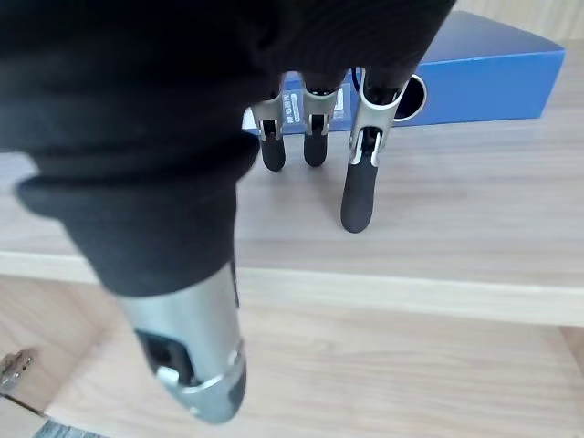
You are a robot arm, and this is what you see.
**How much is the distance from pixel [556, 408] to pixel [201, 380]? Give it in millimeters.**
~488 millimeters

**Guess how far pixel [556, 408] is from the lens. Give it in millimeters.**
~336 millimeters

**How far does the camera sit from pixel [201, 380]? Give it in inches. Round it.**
~3 inches

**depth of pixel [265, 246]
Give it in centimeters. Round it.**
~13 centimeters

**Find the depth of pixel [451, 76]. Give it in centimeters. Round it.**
~18 centimeters

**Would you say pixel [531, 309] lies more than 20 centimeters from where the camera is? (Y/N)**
N

